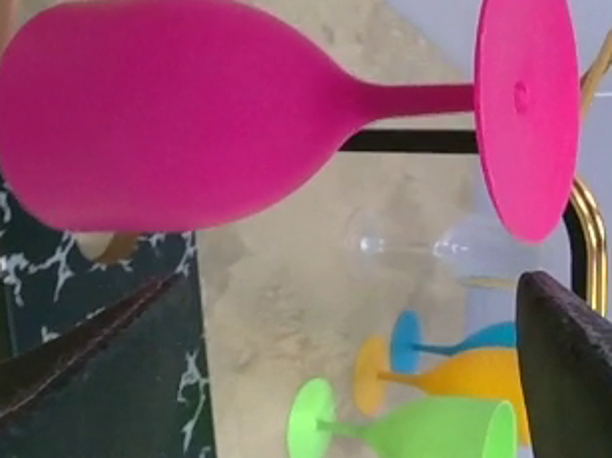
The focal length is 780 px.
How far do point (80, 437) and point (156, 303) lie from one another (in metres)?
0.033

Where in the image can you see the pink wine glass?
[166, 112]

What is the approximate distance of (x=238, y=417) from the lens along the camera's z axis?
0.584 meters

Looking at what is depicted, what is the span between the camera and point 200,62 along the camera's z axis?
22.0cm

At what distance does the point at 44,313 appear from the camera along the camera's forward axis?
40.8cm

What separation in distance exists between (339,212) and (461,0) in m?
0.247

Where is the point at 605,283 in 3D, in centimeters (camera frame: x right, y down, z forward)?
(11.9, 2.2, 30.0)

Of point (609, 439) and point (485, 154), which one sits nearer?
point (609, 439)

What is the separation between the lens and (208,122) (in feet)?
0.721

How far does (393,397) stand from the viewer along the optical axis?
813mm

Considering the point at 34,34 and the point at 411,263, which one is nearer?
the point at 34,34

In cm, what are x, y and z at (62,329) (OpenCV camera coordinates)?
(-12.3, 5.0, 41.8)

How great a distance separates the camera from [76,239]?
0.424m

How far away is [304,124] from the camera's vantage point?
0.219 metres

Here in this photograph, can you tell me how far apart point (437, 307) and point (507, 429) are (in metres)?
0.310

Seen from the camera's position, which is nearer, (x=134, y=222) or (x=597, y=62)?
(x=134, y=222)

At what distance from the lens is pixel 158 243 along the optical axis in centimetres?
47.3

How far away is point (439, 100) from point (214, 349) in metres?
0.381
